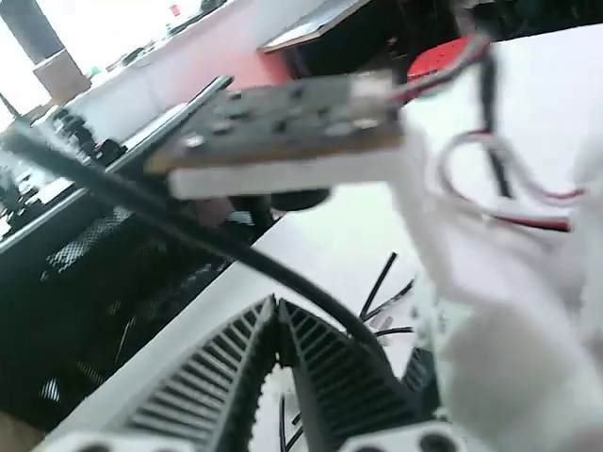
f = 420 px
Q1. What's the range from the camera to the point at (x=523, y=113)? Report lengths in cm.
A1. Around 50.4 cm.

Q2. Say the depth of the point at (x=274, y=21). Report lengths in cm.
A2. About 245.1 cm.

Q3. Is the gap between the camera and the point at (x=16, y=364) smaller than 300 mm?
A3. No.

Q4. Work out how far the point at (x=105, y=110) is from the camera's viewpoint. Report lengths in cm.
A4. Roughly 208.7 cm from the viewpoint.

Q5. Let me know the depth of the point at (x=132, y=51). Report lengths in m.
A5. It's roughly 2.186 m from the lens.

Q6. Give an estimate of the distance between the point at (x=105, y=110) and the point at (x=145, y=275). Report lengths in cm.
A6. Somewhere around 172.8 cm.

